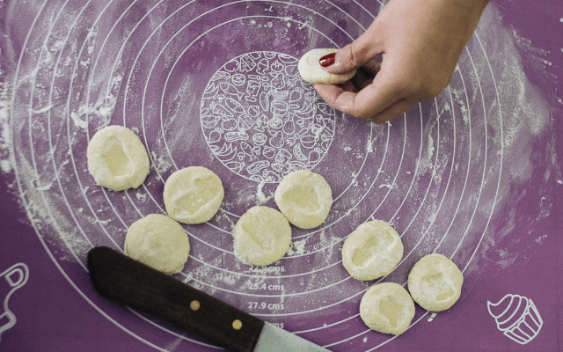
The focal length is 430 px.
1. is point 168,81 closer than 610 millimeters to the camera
yep
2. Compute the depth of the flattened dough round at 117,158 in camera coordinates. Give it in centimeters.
32.9 centimeters
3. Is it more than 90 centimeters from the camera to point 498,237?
nope
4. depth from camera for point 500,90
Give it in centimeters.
38.1 centimeters
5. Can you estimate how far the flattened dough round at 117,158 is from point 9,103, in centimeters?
9.0 centimeters
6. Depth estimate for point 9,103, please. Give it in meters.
0.325 meters
